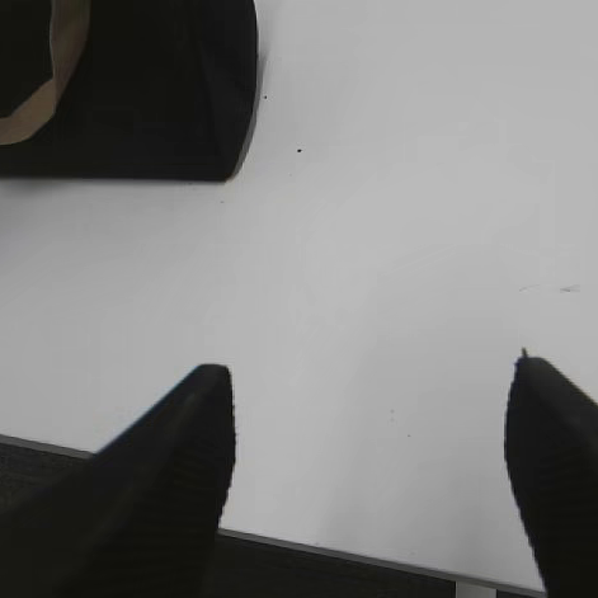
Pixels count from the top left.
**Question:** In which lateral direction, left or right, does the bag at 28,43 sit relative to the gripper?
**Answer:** left

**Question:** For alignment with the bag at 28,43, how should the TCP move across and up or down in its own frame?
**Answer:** left 7.6 in and up 1.9 in

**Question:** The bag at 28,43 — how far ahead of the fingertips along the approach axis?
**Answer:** around 11.5 in

